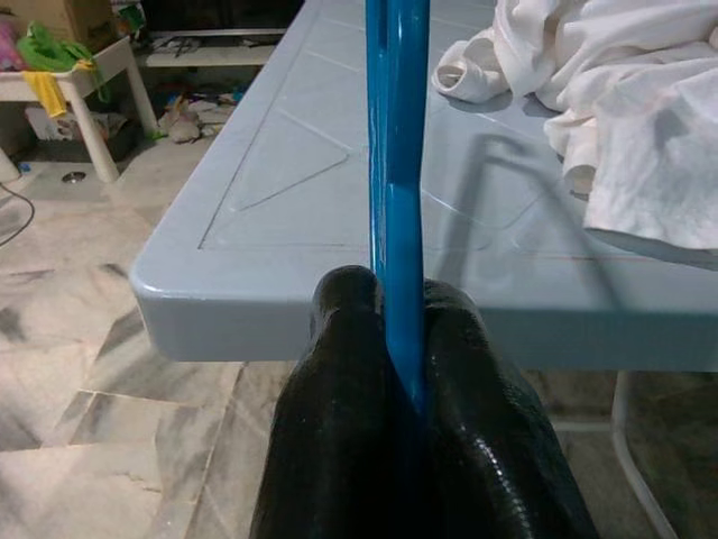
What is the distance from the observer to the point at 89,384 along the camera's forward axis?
1.045m

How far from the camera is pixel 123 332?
116.0 cm

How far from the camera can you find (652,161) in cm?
21.3

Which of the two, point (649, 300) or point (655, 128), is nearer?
point (649, 300)

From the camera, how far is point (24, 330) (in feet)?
3.831

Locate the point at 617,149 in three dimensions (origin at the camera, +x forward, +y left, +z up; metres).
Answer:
(0.216, -0.123, 0.058)

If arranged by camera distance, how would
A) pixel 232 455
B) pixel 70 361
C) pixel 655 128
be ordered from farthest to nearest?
1. pixel 70 361
2. pixel 232 455
3. pixel 655 128

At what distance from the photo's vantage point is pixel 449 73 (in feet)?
1.161

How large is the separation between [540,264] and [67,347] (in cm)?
124.4

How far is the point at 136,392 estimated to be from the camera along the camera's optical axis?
102.9 centimetres

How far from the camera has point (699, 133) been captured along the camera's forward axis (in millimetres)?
220

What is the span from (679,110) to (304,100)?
0.827ft

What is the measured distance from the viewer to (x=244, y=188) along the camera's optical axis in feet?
0.827

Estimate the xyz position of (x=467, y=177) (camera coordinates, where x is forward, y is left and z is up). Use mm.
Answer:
(263, -62, 54)

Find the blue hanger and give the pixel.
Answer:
[394, 167]

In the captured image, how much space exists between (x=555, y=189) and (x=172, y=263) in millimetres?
206

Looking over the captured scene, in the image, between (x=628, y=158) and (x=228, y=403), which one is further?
(x=228, y=403)

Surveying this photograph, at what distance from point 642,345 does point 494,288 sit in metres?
0.071
